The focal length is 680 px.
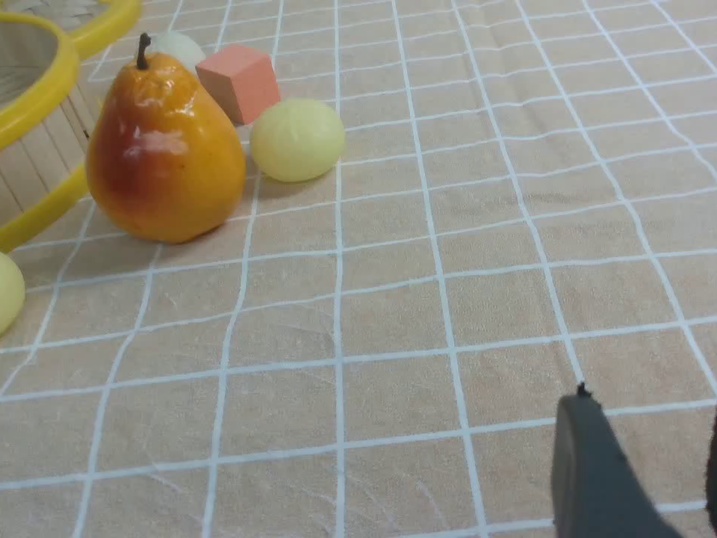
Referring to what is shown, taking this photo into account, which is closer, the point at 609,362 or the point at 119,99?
the point at 609,362

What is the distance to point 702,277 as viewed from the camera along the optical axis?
0.984 feet

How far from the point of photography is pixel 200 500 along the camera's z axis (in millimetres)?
262

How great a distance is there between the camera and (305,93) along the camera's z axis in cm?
48.7

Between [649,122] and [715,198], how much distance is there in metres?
0.078

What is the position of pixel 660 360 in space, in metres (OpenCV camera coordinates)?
(0.123, 0.037, 0.272)

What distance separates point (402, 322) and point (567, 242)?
93 mm

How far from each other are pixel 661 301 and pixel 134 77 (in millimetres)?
266

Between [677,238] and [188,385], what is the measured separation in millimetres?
238

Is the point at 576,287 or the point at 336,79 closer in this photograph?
the point at 576,287

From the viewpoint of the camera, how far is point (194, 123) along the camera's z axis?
34.4cm

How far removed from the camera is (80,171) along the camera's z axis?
42.6 cm

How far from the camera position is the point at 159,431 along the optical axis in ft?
0.944

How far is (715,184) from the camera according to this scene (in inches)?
13.59

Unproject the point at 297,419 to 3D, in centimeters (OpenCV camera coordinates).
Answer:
(-2.5, 6.3, 28.1)

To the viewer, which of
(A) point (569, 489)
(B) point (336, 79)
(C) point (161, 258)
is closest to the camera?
(A) point (569, 489)

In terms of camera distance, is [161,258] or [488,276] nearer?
[488,276]

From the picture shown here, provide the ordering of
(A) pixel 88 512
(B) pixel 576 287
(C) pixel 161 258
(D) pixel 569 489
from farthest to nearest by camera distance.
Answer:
(C) pixel 161 258 > (B) pixel 576 287 > (A) pixel 88 512 > (D) pixel 569 489

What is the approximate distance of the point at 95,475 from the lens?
0.277 m

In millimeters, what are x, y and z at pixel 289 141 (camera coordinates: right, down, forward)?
(-39, -72, 389)

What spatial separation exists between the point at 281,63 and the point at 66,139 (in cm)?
18.3

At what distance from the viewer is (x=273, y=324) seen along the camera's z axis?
0.322 m

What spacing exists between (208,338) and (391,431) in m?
0.104
